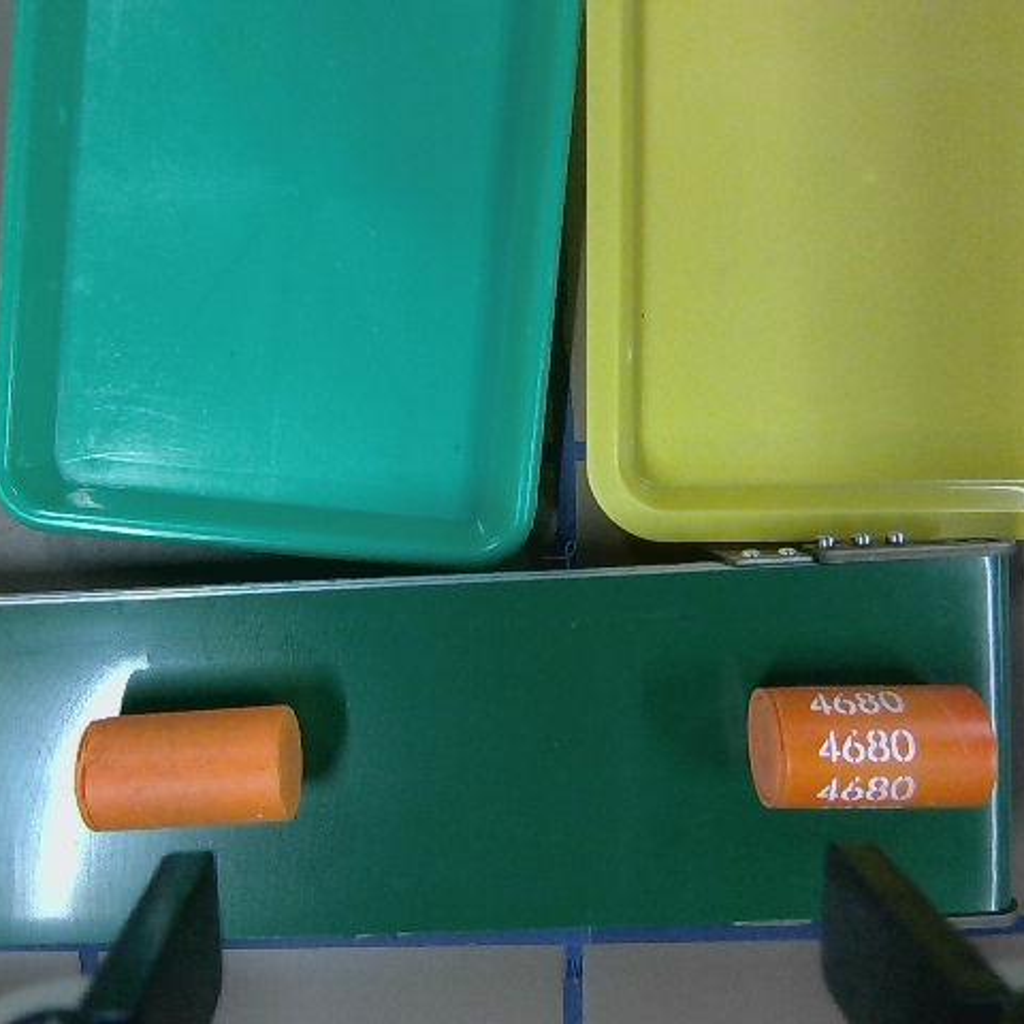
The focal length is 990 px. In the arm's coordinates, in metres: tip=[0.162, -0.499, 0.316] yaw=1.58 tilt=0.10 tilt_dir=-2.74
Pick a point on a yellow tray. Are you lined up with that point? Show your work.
Yellow tray: pixel (854, 197)
Where the gripper would land: (495, 642)
Gap right in the image ≈ 0.170 m
Gap up in the image ≈ 0.194 m
Image right, in the arm's axes = (cos(yaw), sin(yaw)) = (cos(1.58), sin(1.58)) = (-0.009, 1.000)
Image up, in the arm's axes = (-sin(yaw), cos(yaw)) = (-1.000, -0.009)
Move = gap right * image right + gap up * image up = 0.170 * (-0.009, 1.000) + 0.194 * (-1.000, -0.009) = (-0.196, 0.168) m
New position = tip + move = (0.162, -0.499) + (-0.196, 0.168) = (-0.034, -0.331) m
Distance to move = sqrt((-0.196)^2 + 0.168^2) = 0.258 m
Lined up (within 0.02 m)? 0.258 >= 0.02, so no
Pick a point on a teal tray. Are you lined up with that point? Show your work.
Teal tray: pixel (286, 208)
Where the gripper would land: (495, 642)
Gap right in the image ≈ -0.093 m
Gap up in the image ≈ 0.198 m
Image right, in the arm's axes = (cos(yaw), sin(yaw)) = (cos(1.58), sin(1.58)) = (-0.009, 1.000)
Image up, in the arm's axes = (-sin(yaw), cos(yaw)) = (-1.000, -0.009)
Move = gap right * image right + gap up * image up = -0.093 * (-0.009, 1.000) + 0.198 * (-1.000, -0.009) = (-0.197, -0.095) m
New position = tip + move = (0.162, -0.499) + (-0.197, -0.095) = (-0.035, -0.594) m
Distance to move = sqrt((-0.197)^2 + (-0.095)^2) = 0.219 m
Lined up (within 0.02 m)? 0.219 >= 0.02, so no
